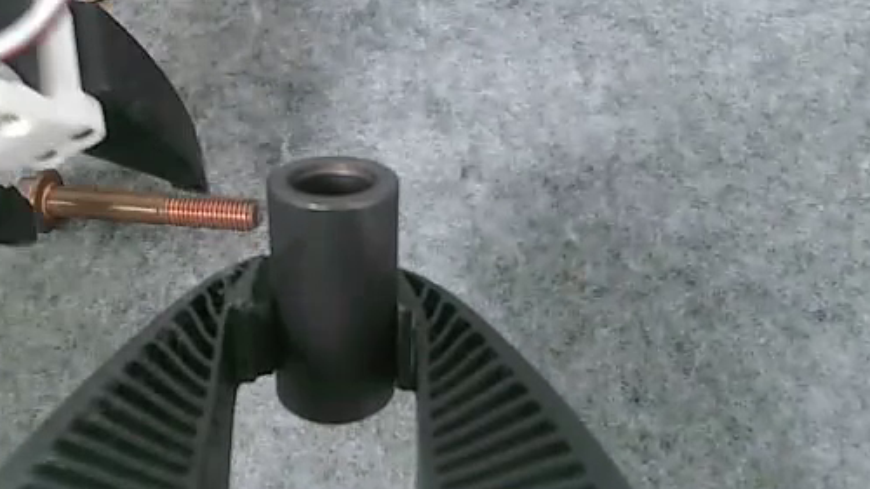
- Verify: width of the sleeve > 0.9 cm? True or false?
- true
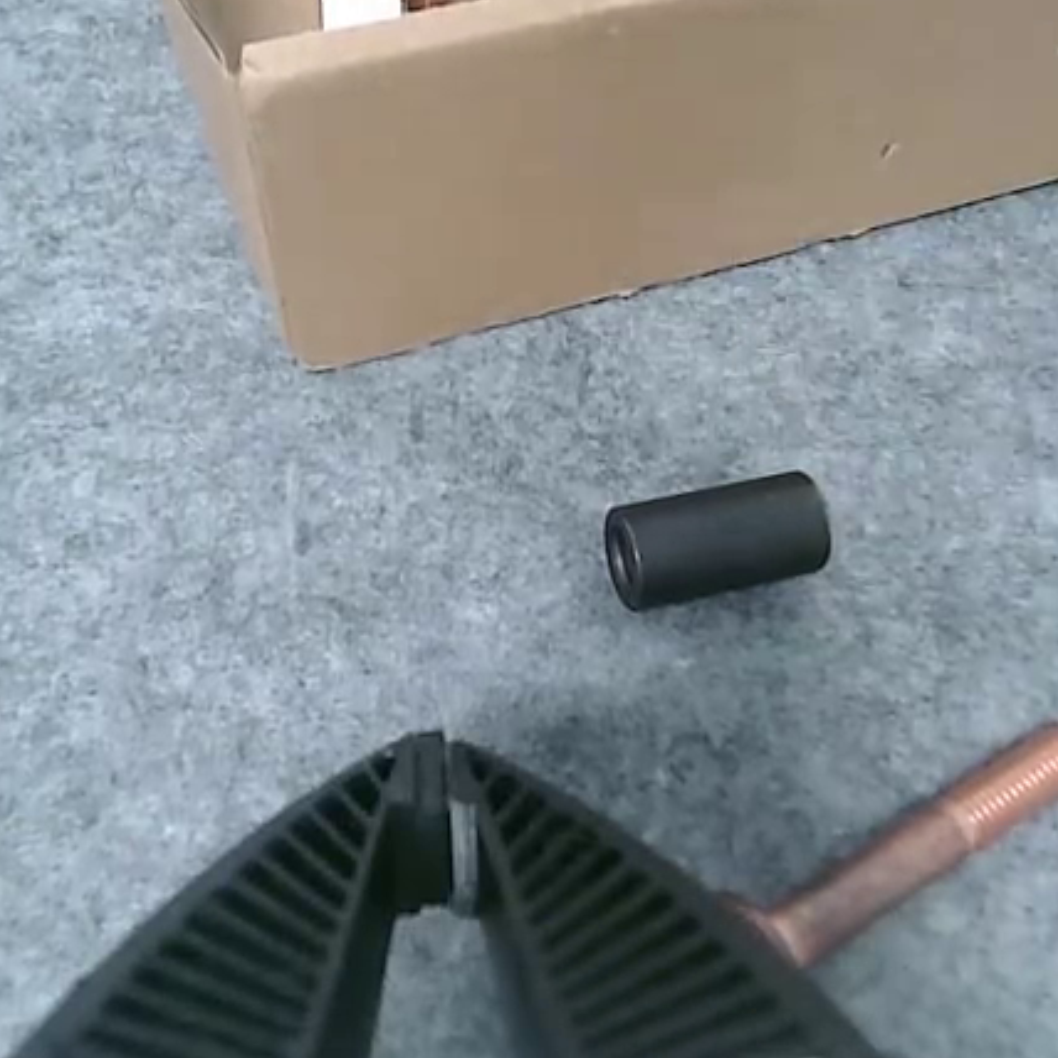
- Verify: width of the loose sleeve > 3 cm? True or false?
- false
